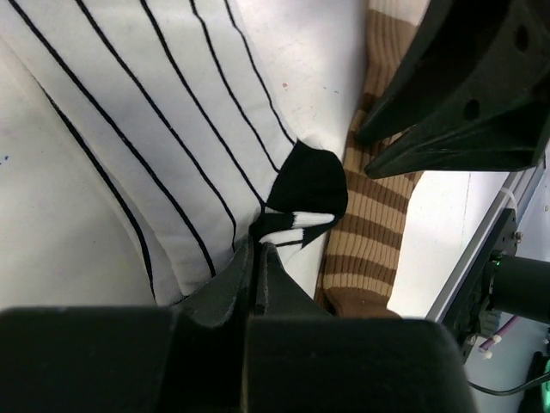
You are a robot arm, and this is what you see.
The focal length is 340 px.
I need to know which of the surface at column 168, row 25 and the surface at column 38, row 78 is farther from the camera. Answer in a sentence.
Answer:
Of the surface at column 168, row 25 and the surface at column 38, row 78, the camera is farther from the surface at column 168, row 25.
In this photo, does the surface at column 114, row 127 lie less than 9 cm from the point the shot was taken from? True or false?
Answer:
False.
How far is it from the surface at column 168, row 25 over to the surface at column 313, row 311? Answer in a sentence.
Answer:
The surface at column 168, row 25 and the surface at column 313, row 311 are 10.8 cm apart.
Please compare the surface at column 381, row 21 and the surface at column 313, row 311 and say which is nearer to the camera. Answer in a sentence.
Answer:
Looking at the surface at column 381, row 21 and the surface at column 313, row 311, what sits nearer the lens is the surface at column 313, row 311.
Is the surface at column 498, row 188 in excess of 18 cm from the lens? True or false?
Answer:
True.
please estimate depth for the surface at column 473, row 72
Answer in a sentence.
Answer:
The depth of the surface at column 473, row 72 is 12.2 cm.
Not the pixel distance, the real one: how far is the surface at column 473, row 72 from the surface at column 114, row 127? Answer in a sentence.
Answer:
The distance from the surface at column 473, row 72 to the surface at column 114, row 127 is 12.8 cm.
